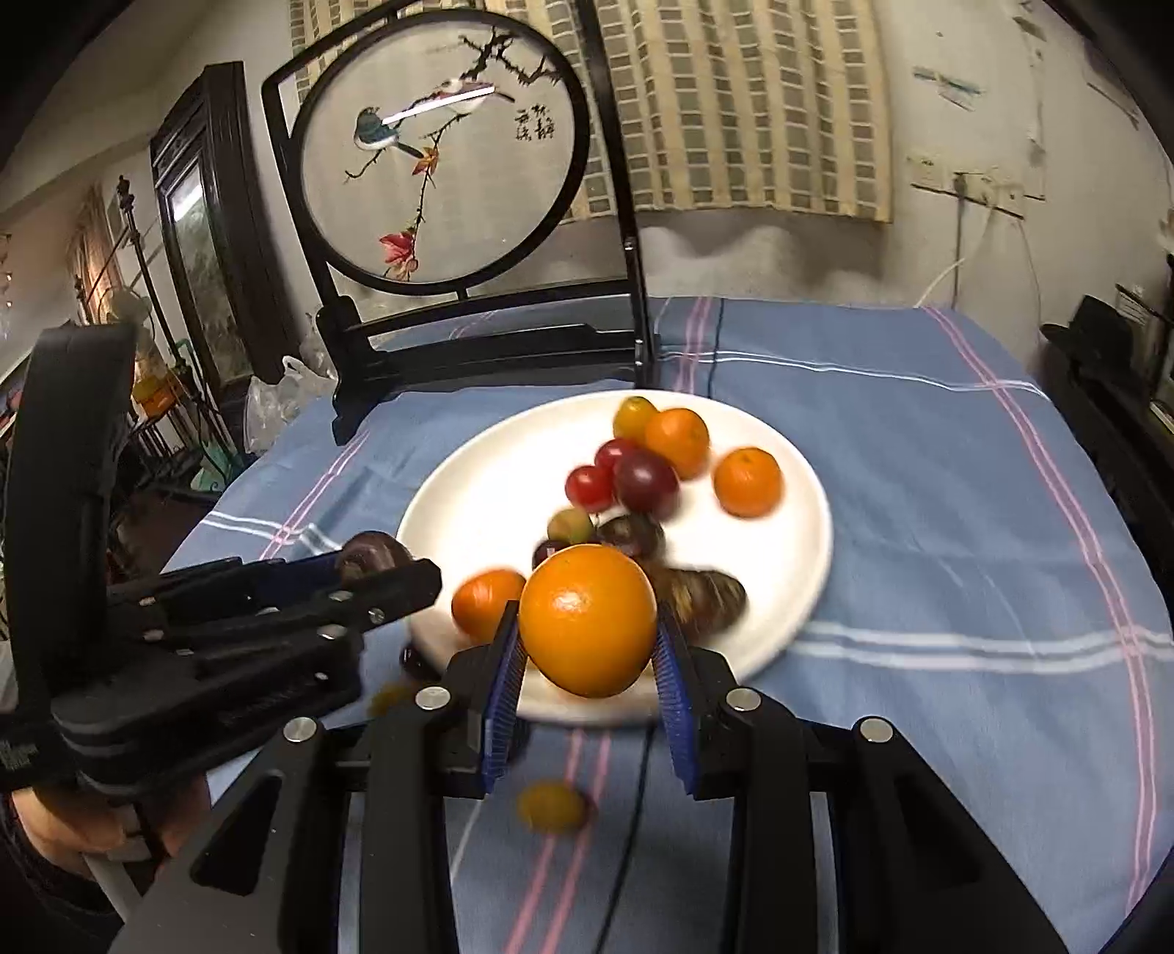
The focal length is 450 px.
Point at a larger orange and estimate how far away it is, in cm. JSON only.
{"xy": [588, 604], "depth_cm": 9.7}
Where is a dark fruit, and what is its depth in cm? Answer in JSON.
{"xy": [646, 478], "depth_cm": 26.1}
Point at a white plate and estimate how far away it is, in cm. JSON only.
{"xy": [483, 511], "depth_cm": 30.9}
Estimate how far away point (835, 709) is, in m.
0.173
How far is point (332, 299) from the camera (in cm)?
41.8
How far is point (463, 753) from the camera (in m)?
0.065
